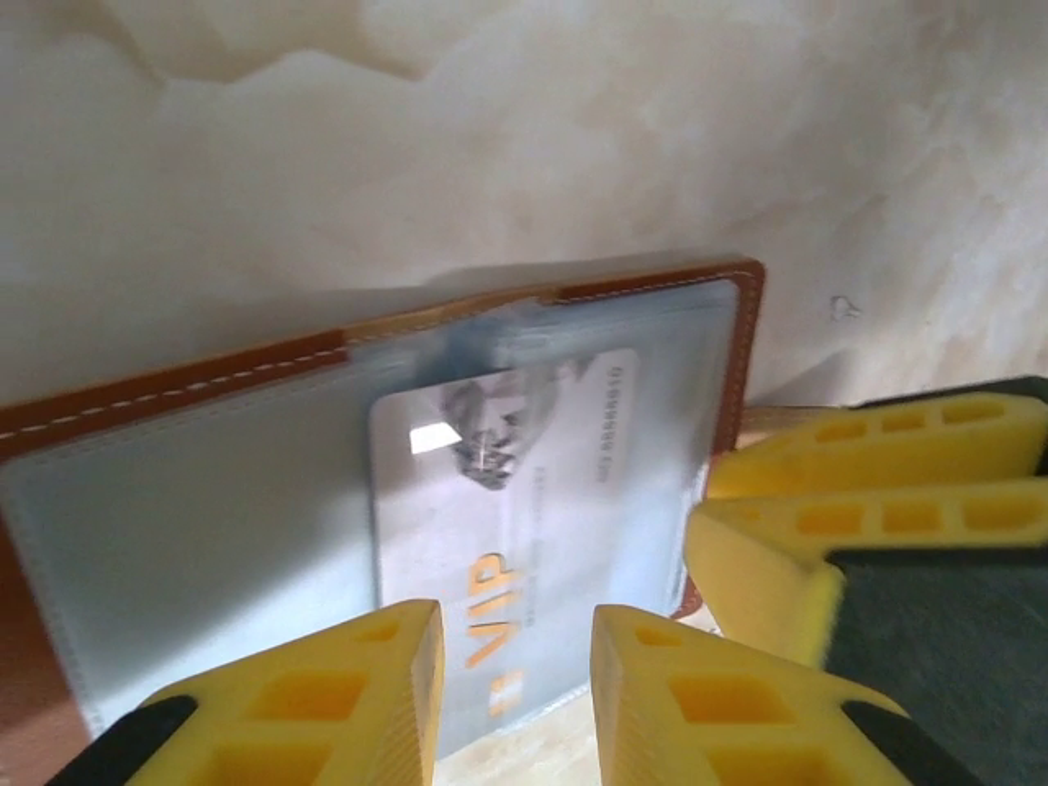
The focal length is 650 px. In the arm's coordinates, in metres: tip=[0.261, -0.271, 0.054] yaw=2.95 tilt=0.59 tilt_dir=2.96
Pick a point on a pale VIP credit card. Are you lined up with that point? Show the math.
Pale VIP credit card: pixel (508, 475)
Where the gripper would land: (421, 523)
Gap right in the picture ≈ 0.017 m
Gap up in the picture ≈ 0.004 m
Picture right, in the arm's axes = (cos(yaw), sin(yaw)) = (cos(2.95), sin(2.95)) = (-0.982, 0.190)
Picture up, in the arm's axes = (-sin(yaw), cos(yaw)) = (-0.190, -0.982)
Move = gap right × picture right + gap up × picture up = 0.017 × (-0.982, 0.190) + 0.004 × (-0.190, -0.982) = (-0.017, -0.001) m
Target = tip + move = (0.261, -0.271) + (-0.017, -0.001) = (0.244, -0.272) m
Length of the move = √((-0.017)² + (-0.001)²) = 0.017 m
Lined up (within 0.02 m)? 0.017 < 0.02, so yes
